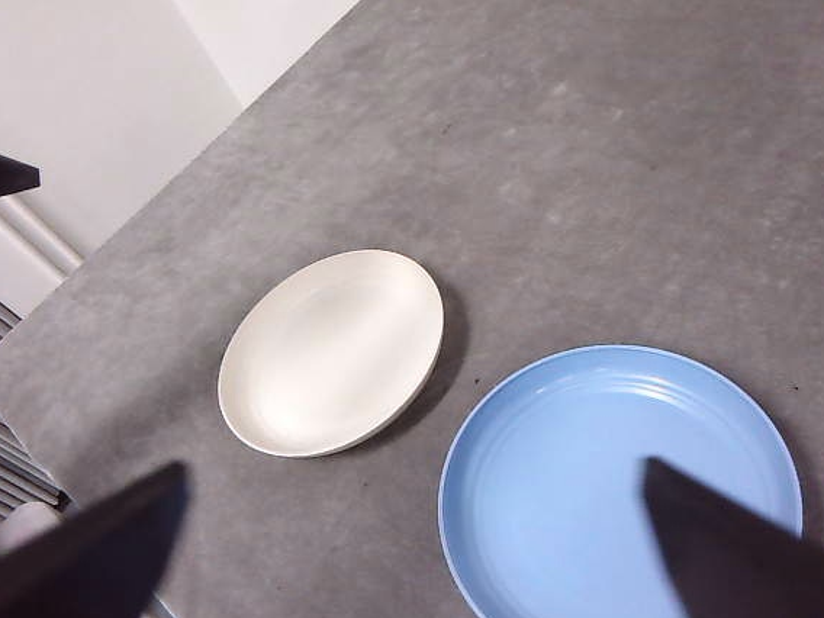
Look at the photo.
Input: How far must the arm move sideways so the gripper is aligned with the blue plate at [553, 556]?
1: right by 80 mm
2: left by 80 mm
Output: 1
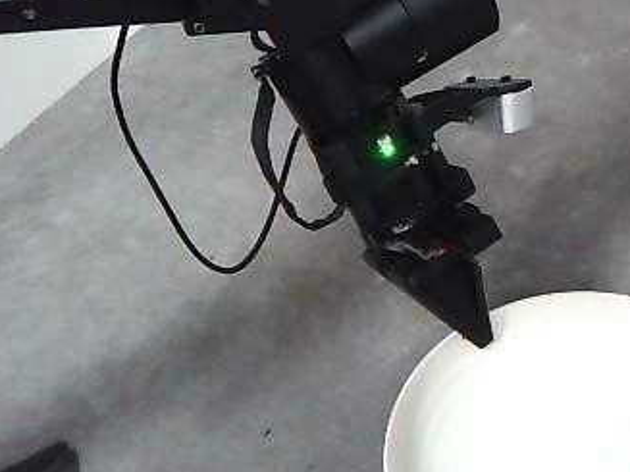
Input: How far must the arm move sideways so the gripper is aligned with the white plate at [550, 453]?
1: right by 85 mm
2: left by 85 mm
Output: 1
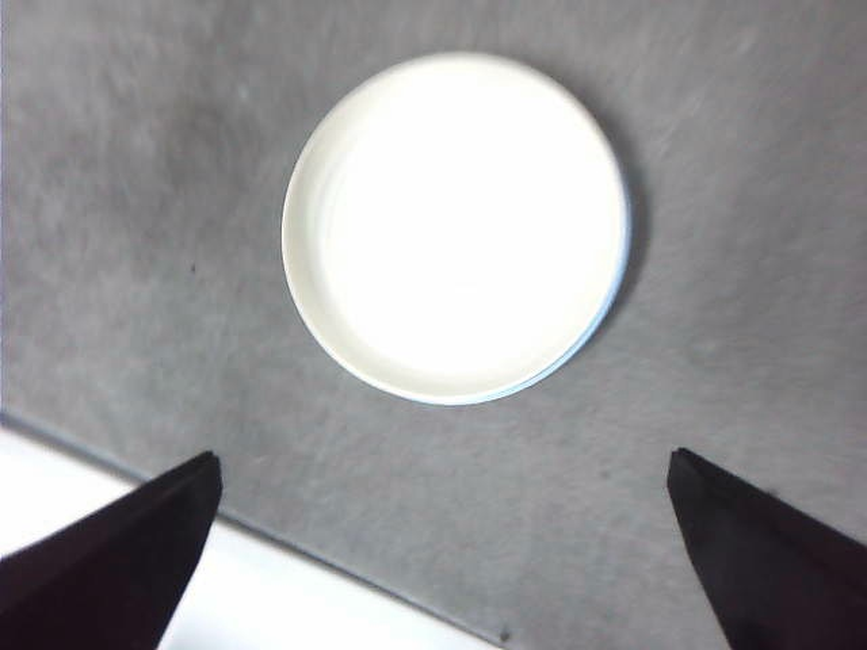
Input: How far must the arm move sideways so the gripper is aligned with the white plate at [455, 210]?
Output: Right by 7 mm
